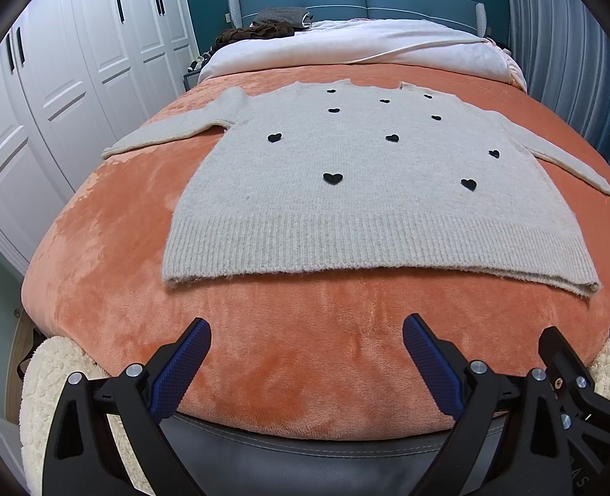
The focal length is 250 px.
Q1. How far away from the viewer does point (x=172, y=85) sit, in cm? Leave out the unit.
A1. 124.4

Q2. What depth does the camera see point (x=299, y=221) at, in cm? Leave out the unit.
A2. 22.9

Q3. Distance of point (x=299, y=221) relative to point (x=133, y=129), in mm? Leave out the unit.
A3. 1405

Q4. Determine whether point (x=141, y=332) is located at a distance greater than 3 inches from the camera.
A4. Yes

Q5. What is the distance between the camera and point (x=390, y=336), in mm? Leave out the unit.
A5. 164

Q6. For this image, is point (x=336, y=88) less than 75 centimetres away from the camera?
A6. Yes

